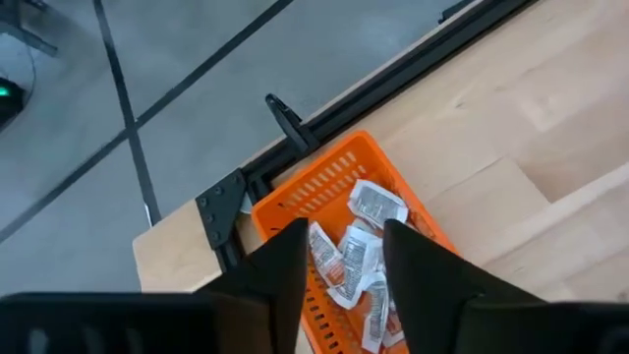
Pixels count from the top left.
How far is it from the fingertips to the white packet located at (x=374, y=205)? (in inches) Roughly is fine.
6 in in a straight line.
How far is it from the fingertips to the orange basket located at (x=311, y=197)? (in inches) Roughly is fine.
6 in in a straight line.
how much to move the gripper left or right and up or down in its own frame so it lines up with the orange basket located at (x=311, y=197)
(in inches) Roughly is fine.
Move the gripper 1 in left and 2 in down.
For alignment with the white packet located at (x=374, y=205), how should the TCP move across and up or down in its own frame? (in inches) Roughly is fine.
To center the white packet located at (x=374, y=205) on the tool axis, the gripper moves 1 in right and 2 in down.
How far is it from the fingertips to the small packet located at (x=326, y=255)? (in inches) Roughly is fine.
6 in in a straight line.
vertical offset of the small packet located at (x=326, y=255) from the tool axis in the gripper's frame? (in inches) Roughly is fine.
In the gripper frame, the vertical correction needed to align with the small packet located at (x=326, y=255) is 4 in down.
